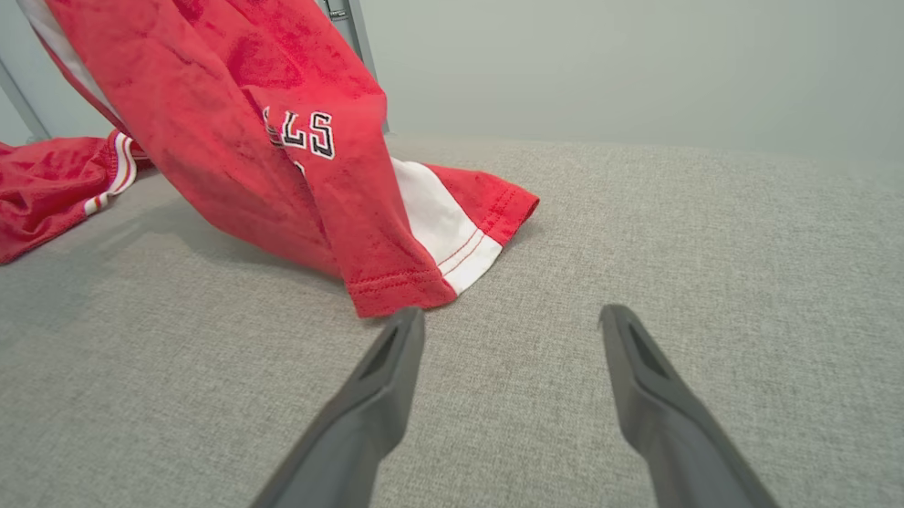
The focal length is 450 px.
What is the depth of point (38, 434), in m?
0.182
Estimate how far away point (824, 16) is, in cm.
51.0
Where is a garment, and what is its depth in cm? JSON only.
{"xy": [224, 111], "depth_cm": 20.3}
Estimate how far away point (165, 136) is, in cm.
20.9
